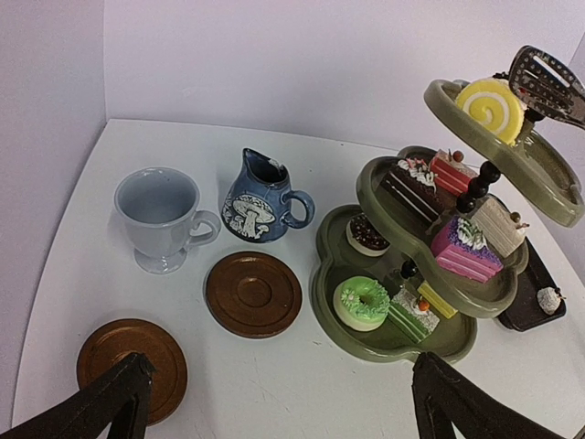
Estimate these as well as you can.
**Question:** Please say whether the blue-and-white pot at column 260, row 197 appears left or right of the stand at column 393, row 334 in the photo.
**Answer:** Left

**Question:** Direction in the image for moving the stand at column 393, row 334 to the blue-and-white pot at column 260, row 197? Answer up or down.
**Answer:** Up

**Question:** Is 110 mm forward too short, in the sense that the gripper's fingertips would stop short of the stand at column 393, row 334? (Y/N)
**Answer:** Y

